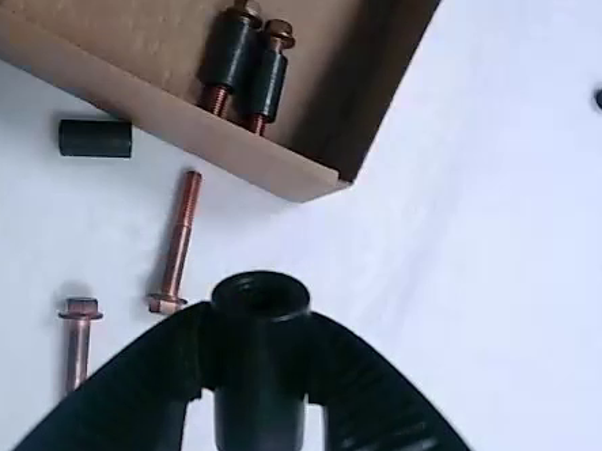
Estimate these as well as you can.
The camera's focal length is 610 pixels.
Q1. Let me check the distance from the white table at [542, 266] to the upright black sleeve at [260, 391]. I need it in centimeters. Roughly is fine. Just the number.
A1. 27

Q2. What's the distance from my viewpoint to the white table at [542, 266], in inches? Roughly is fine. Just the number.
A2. 14

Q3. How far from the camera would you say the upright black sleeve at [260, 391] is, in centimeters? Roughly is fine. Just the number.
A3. 13

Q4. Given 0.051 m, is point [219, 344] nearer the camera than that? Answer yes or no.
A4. No

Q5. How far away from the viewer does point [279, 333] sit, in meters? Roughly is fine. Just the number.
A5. 0.12

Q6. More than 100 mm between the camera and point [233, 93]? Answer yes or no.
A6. Yes

